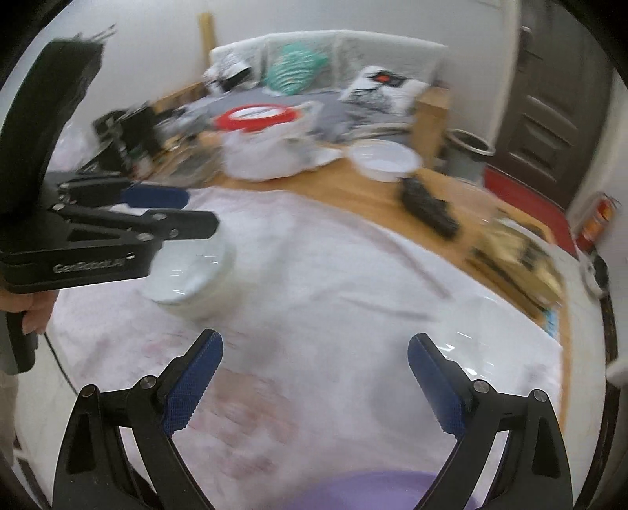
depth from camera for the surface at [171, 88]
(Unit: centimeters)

That's 133.2 cm.

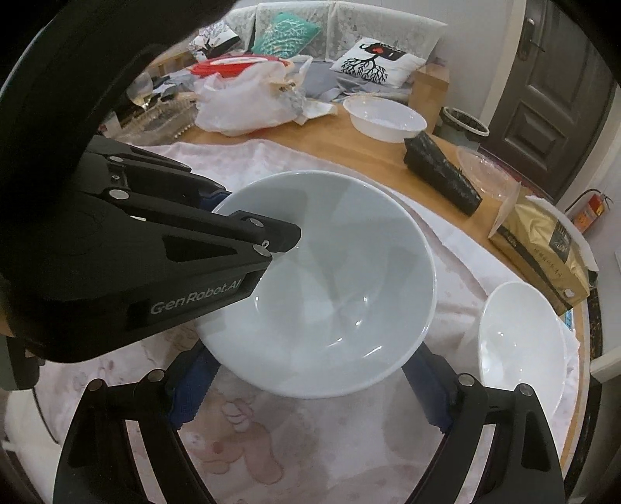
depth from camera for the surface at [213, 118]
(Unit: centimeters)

That's 27.8 cm.

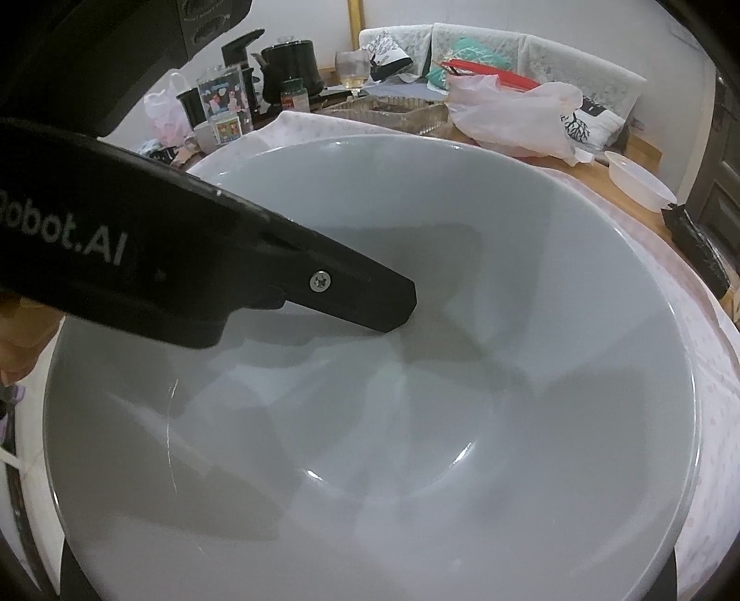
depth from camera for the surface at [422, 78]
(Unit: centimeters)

That's 125.9 cm.

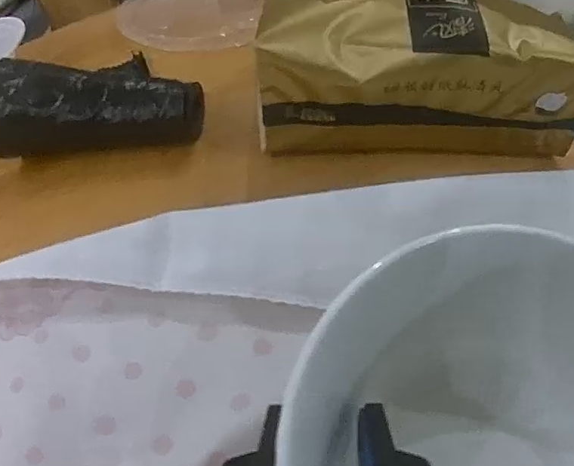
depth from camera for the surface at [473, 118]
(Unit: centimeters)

That's 19.1 cm.

